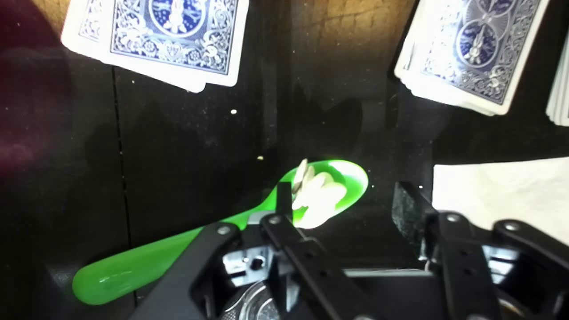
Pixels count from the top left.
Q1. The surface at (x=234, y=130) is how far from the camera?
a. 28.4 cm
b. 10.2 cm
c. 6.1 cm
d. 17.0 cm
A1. d.

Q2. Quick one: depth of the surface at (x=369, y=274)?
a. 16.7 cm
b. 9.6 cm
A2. b.

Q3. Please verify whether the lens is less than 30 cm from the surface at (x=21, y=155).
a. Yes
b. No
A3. a.

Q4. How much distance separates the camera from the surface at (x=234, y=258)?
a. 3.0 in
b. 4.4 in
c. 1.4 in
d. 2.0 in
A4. b.

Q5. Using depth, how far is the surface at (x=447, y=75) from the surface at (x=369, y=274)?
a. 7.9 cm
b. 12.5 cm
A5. b.

